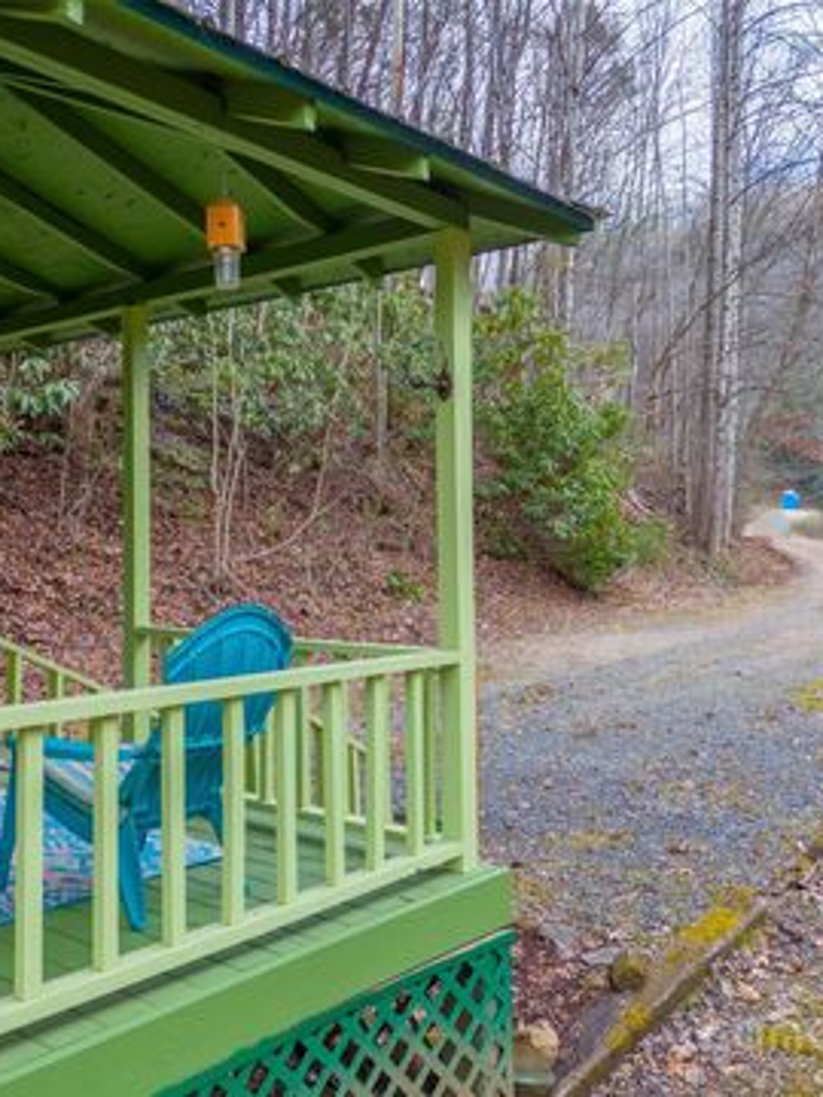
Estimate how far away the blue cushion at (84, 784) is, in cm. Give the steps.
Opposite edges: (43, 765), (129, 769)
Actual span ~ 23.2 cm
Apparent span = sqrt((129 - 43)**2 + (769 - 765)**2) = 86 px
Focal length ~ 1000 px
Distance = focal length * actual span / apparent span = 1000 * 23.2 / 86 = 269.8 cm
